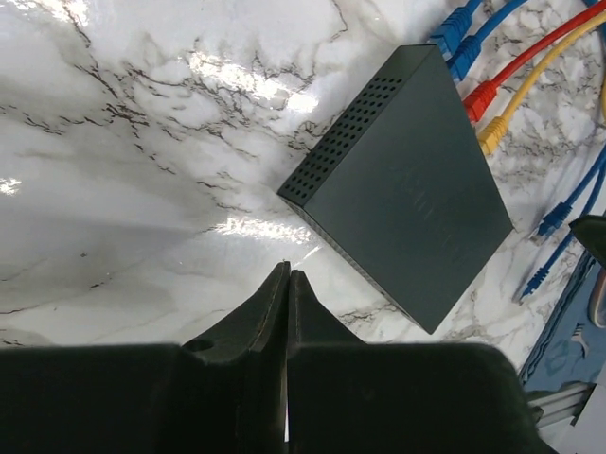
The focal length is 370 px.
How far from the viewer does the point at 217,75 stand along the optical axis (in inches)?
5.78

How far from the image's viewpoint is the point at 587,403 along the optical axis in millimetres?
679

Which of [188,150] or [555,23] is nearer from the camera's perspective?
[188,150]

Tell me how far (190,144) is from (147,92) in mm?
25

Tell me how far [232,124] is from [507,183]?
23.1cm

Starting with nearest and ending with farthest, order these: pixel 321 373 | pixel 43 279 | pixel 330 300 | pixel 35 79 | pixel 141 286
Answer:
pixel 321 373
pixel 35 79
pixel 43 279
pixel 141 286
pixel 330 300

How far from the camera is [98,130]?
13.2 centimetres

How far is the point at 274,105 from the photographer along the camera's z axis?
0.538 ft

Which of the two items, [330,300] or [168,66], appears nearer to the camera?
[168,66]

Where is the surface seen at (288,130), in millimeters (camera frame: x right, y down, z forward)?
(-8, -47, 172)

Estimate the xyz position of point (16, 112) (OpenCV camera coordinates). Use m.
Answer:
(-0.093, -0.039, 0.119)

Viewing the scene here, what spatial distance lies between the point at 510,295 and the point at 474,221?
0.570 ft

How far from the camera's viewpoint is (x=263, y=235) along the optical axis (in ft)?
0.61

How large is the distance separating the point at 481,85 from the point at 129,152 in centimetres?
19.3

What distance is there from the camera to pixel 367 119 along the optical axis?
16.9 centimetres

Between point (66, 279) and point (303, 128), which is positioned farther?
point (303, 128)

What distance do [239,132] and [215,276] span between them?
6.9 centimetres

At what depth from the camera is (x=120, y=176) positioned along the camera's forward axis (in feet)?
0.47

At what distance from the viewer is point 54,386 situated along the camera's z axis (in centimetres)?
3.7

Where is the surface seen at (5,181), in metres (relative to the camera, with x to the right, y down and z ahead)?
(-0.101, -0.017, 0.123)

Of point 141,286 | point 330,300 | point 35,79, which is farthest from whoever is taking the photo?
point 330,300

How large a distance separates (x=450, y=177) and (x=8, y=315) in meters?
0.21

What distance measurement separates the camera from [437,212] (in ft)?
0.69
